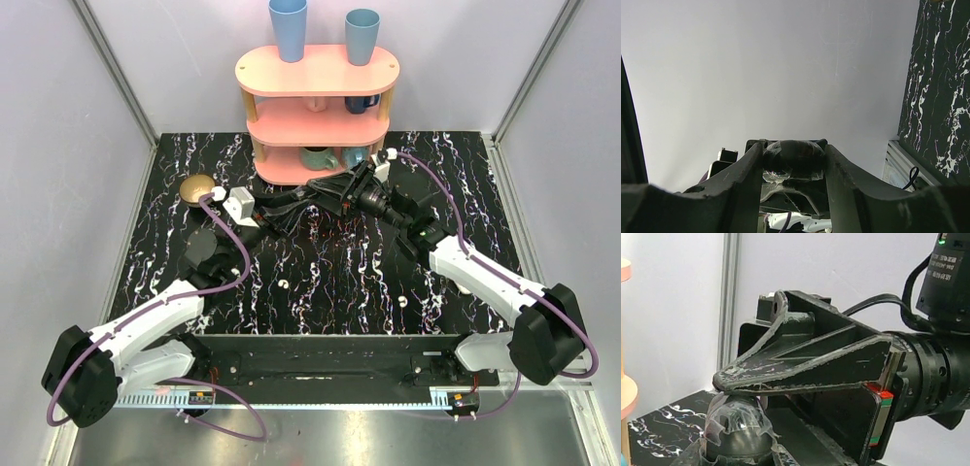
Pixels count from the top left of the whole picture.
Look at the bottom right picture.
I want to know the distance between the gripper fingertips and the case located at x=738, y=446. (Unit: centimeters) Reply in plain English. Distance from the claw tips to the case located at x=738, y=446 is estimated at 3.0cm.
